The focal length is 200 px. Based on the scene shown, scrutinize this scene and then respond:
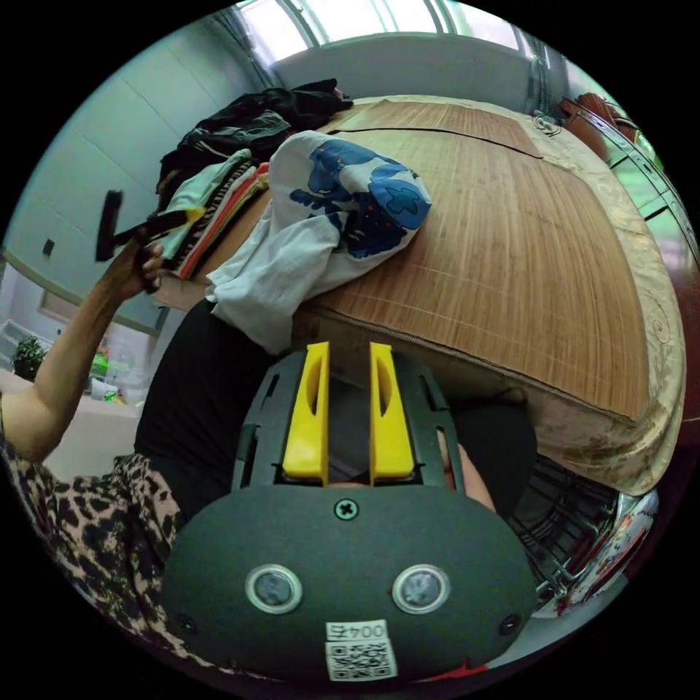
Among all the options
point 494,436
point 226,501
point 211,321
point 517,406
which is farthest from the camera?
point 211,321

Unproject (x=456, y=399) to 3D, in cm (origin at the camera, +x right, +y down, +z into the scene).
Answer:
(15.7, 6.7, 27.6)

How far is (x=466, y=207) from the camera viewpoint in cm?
28.7

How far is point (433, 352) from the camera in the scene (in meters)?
0.24

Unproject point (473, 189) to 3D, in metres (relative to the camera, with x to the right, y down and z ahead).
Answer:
(0.257, -0.350, 0.297)

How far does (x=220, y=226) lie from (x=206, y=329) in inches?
14.56

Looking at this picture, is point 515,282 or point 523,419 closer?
point 523,419

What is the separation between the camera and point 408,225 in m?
0.24

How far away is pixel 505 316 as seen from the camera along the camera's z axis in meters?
0.23

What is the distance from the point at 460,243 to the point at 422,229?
68mm

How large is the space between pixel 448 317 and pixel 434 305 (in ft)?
0.08

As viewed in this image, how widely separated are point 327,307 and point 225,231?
0.47 metres

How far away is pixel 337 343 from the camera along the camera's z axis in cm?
30.9

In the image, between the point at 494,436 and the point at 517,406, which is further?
the point at 517,406

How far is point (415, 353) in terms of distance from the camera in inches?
9.95

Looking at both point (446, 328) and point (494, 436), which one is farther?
point (446, 328)

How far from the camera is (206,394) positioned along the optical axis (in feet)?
0.90

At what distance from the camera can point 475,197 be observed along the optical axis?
0.29 meters

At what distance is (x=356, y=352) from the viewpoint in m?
0.30

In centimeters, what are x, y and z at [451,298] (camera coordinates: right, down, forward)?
(13.5, -7.6, 24.9)

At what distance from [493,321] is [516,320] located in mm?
38

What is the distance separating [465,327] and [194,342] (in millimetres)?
411

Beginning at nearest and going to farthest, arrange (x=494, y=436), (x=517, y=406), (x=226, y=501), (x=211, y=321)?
(x=226, y=501) → (x=494, y=436) → (x=517, y=406) → (x=211, y=321)
